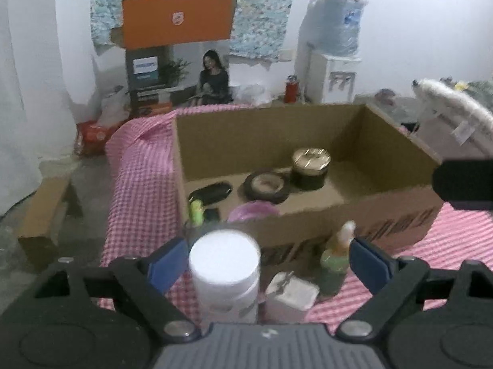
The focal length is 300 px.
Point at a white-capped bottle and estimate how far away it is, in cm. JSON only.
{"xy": [224, 277], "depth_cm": 20.3}
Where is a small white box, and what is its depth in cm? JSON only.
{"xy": [291, 296], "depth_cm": 25.7}
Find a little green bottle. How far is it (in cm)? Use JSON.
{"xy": [336, 259], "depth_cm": 27.7}
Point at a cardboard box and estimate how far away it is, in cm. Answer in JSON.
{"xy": [394, 215], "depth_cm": 30.8}
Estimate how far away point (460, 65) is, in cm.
231.0
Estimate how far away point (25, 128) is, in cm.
107.9
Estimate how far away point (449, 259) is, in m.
0.348
